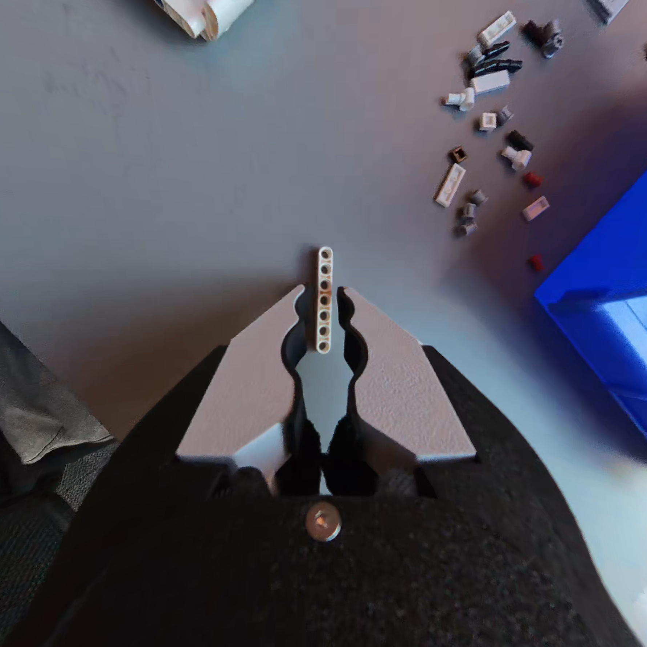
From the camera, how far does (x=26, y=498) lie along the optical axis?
186 mm

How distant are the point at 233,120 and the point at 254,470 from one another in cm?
16.2

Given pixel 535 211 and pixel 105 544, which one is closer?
pixel 105 544

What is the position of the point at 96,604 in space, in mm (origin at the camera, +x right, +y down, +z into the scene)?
(-32, 39, 42)

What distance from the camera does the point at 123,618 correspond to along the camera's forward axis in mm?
41

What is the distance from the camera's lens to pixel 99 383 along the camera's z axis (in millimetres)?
143

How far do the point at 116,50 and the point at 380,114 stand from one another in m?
0.131

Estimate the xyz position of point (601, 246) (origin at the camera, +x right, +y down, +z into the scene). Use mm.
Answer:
(158, -44, 163)

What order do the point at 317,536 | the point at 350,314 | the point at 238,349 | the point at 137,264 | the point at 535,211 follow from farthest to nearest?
1. the point at 535,211
2. the point at 137,264
3. the point at 350,314
4. the point at 238,349
5. the point at 317,536

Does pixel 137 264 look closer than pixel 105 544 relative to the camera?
No

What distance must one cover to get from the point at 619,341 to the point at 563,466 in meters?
0.106

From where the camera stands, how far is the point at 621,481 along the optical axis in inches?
7.98

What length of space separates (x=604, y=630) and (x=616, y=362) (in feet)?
0.504

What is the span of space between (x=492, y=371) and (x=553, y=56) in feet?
0.655

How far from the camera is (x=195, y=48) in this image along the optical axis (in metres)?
0.142

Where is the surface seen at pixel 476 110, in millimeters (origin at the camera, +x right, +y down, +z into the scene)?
(91, -126, 170)

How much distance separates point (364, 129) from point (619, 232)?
154 millimetres

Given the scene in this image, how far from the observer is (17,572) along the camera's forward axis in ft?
0.592

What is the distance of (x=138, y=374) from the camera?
146 millimetres

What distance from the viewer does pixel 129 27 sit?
0.449 feet

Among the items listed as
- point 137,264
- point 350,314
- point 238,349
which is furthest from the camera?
point 137,264

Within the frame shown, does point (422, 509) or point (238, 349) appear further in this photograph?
point (238, 349)

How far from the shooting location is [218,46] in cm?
14.4
